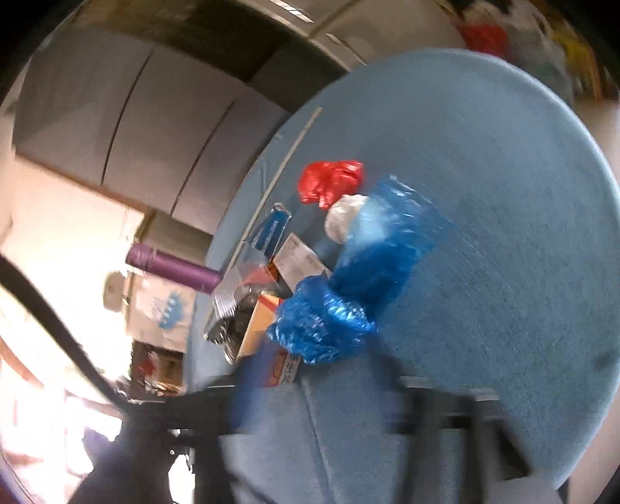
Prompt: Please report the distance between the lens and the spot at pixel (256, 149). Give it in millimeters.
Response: 703 millimeters

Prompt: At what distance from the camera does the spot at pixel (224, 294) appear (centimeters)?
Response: 27 centimeters

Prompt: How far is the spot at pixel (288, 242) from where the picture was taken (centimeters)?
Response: 28 centimeters

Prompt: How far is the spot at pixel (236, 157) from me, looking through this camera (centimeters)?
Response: 71 centimeters

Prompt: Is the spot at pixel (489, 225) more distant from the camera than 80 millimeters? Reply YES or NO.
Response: YES

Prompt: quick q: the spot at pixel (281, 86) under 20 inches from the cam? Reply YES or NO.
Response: NO

